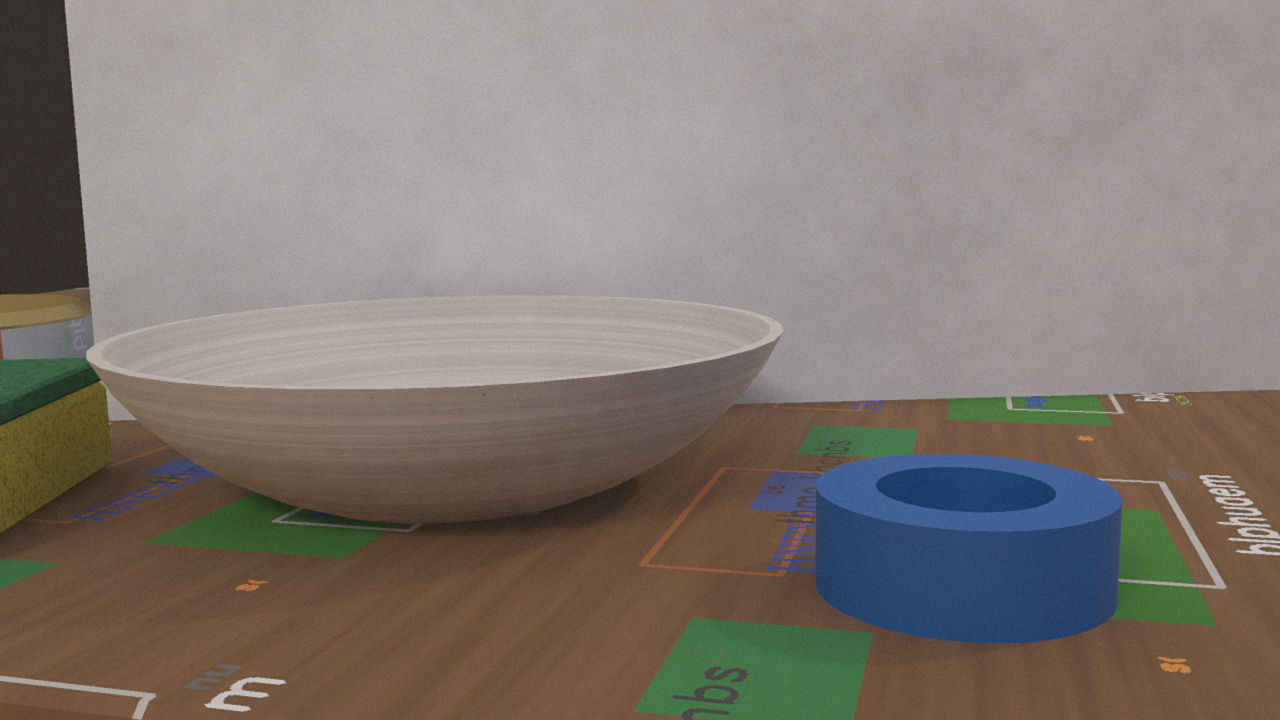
Prompt: What is the direct line distance between the bowl located at (443,426) and point (422,231)?
Response: 17.4 cm.

Prompt: From the camera, how far is the bowl located at (443,426)?
Response: 22.7 cm.

Prompt: How far is point (1206,386) from where the picture was taken?
Response: 41.1 cm.

Prompt: Is the camera more than 18 cm away from point (422,231)? Return a boolean.
Response: True

